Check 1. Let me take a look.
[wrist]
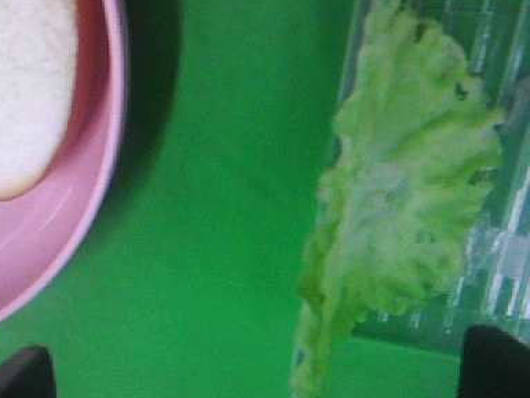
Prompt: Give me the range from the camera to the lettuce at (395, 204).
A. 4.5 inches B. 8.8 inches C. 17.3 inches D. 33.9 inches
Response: B

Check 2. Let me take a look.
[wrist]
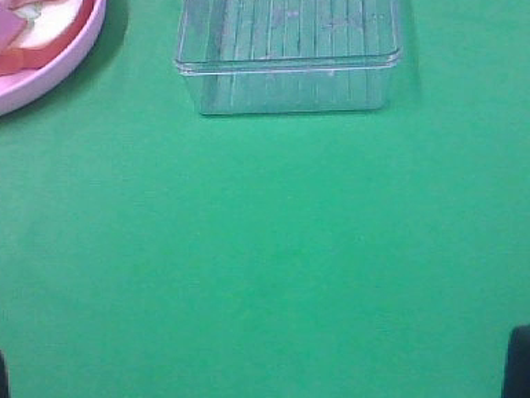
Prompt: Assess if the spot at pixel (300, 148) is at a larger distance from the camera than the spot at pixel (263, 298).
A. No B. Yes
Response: B

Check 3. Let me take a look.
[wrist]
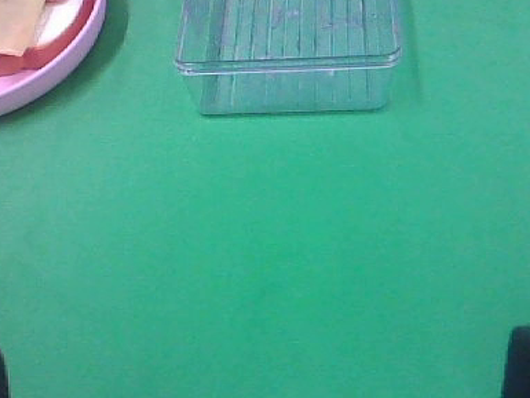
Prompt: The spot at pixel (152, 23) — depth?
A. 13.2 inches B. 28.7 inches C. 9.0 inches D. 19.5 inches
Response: D

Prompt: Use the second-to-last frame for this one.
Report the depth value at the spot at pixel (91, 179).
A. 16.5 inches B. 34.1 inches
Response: A

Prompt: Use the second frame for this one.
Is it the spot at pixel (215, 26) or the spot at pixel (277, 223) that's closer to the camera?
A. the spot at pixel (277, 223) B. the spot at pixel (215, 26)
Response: A

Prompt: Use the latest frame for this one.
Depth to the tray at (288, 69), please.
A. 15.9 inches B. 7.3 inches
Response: A

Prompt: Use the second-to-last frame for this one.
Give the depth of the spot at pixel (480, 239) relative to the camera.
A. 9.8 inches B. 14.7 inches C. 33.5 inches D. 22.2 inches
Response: B

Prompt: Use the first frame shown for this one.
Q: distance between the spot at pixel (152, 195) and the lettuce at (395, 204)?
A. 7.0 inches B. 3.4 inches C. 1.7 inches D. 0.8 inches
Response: B

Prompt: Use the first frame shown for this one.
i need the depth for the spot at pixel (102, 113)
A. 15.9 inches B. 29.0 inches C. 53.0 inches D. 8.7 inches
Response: D

